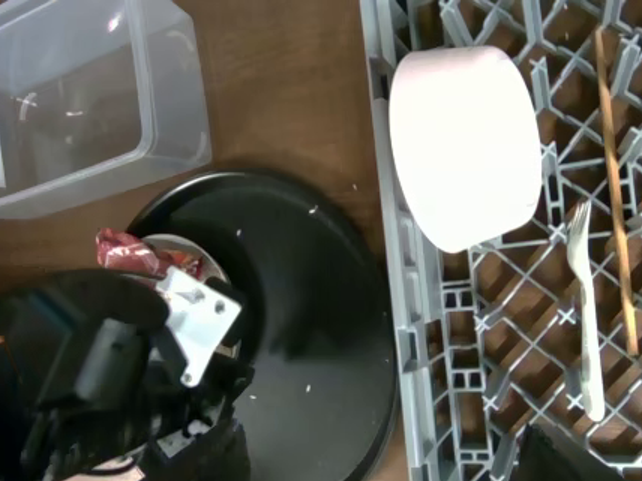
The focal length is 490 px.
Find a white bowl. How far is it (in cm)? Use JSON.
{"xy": [465, 143], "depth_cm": 23.8}
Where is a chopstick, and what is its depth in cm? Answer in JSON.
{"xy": [614, 179], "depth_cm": 35.8}
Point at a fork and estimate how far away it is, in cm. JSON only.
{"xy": [587, 330], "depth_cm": 35.7}
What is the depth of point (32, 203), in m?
0.51
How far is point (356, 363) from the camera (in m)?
0.45
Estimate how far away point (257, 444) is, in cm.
49.2
